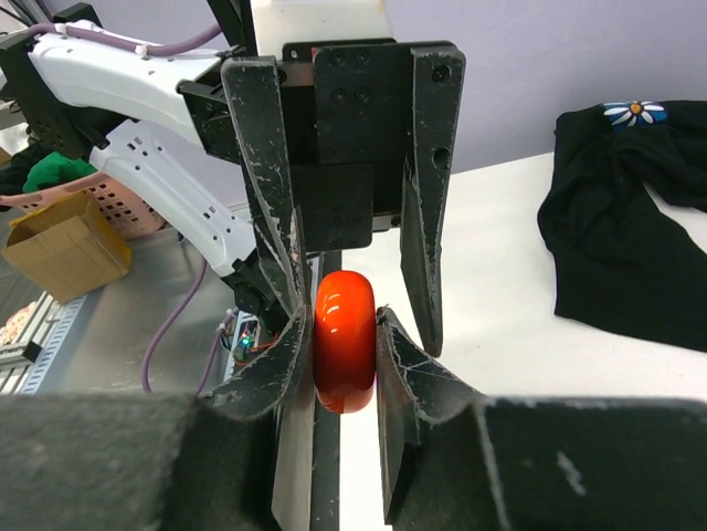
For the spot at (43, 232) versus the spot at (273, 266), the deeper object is the spot at (43, 232).
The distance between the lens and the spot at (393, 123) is 19 cm.
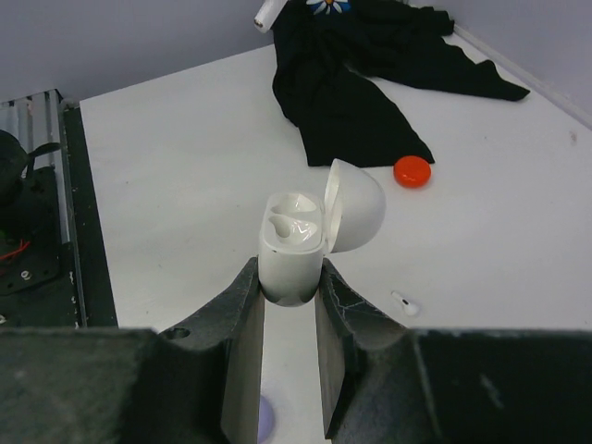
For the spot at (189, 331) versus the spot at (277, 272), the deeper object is the spot at (277, 272).
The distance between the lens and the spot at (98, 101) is 63 cm.
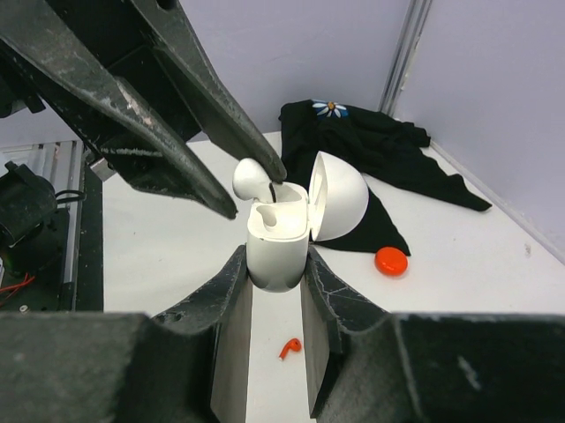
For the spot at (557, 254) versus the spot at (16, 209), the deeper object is the spot at (557, 254).
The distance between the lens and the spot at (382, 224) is 58 cm.
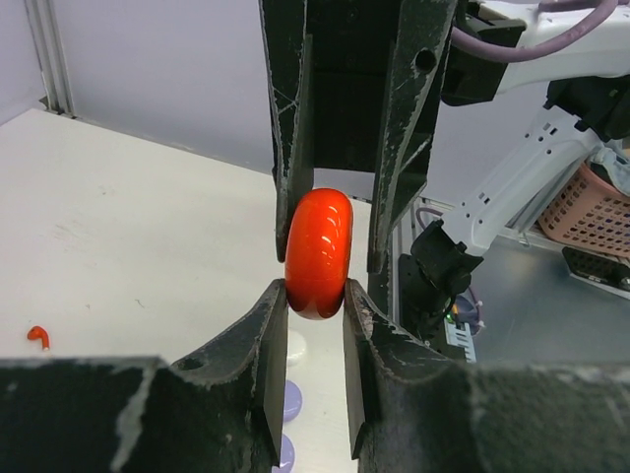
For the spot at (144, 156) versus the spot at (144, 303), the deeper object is the spot at (144, 156).
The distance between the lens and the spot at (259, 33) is 68 cm.
